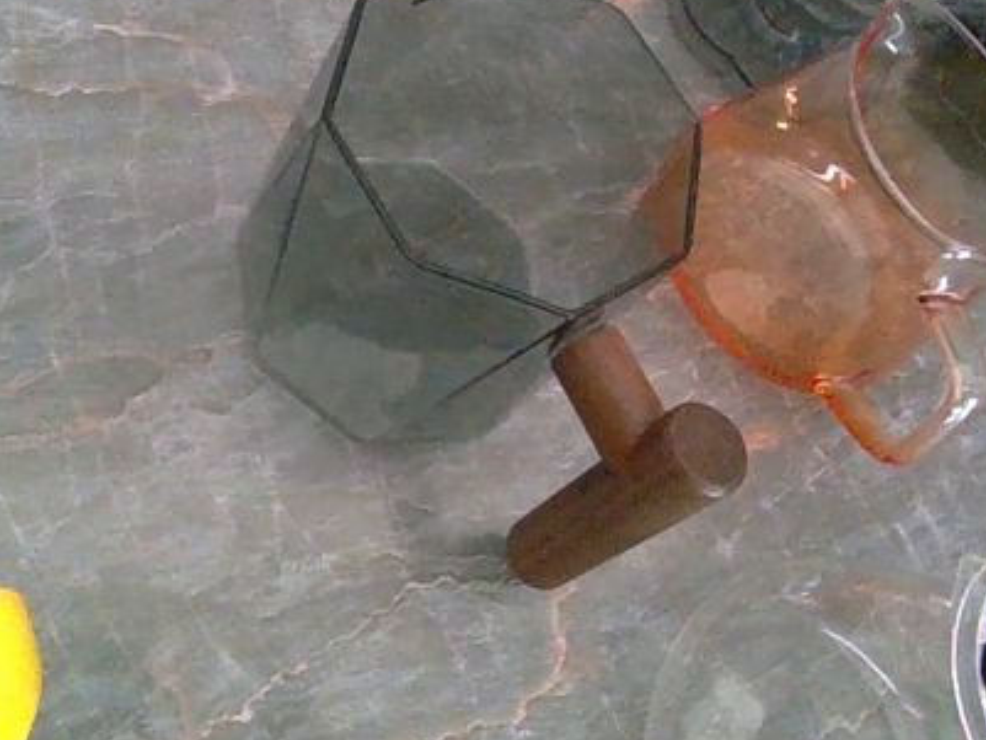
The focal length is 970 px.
* **the wooden handle at x=667, y=463 distance along gripper axis:** 8.1cm
* **lateral correction for the wooden handle at x=667, y=463:** Right
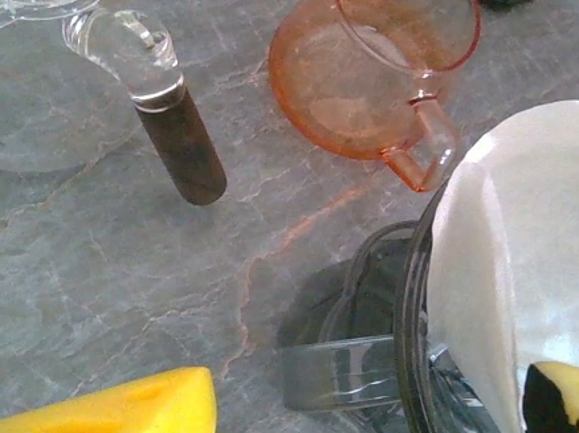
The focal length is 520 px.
* **the brown-tipped handle at x=178, y=134 distance along gripper axis:** 11.9cm
* **lateral correction for the brown-tipped handle at x=178, y=134:** Left
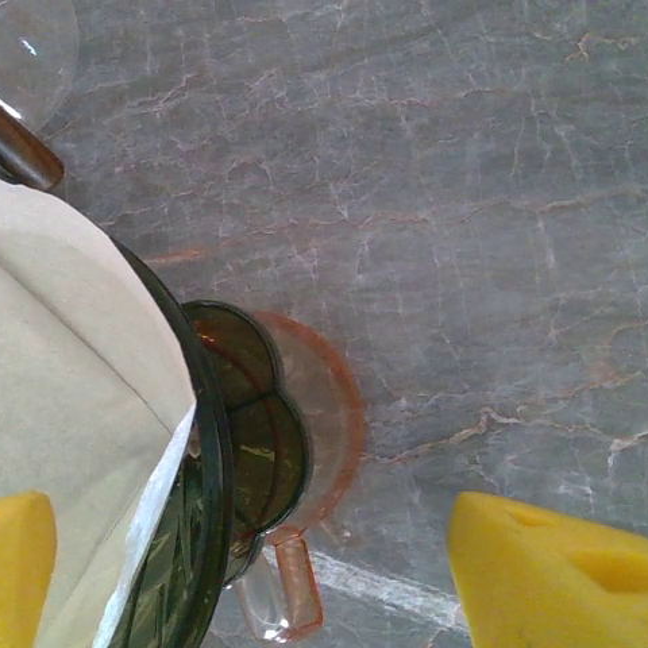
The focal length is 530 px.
* **the handle at x=281, y=606 distance along gripper axis:** 9.2cm
* **lateral correction for the handle at x=281, y=606:** Right
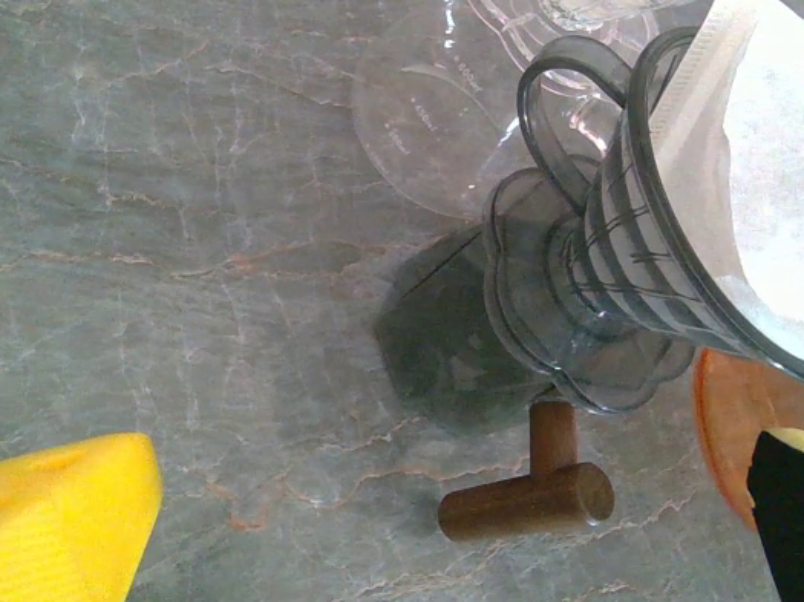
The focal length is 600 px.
* **the white filter at x=800, y=204 distance along gripper axis:** 6.1cm
* **lateral correction for the white filter at x=800, y=204:** Right
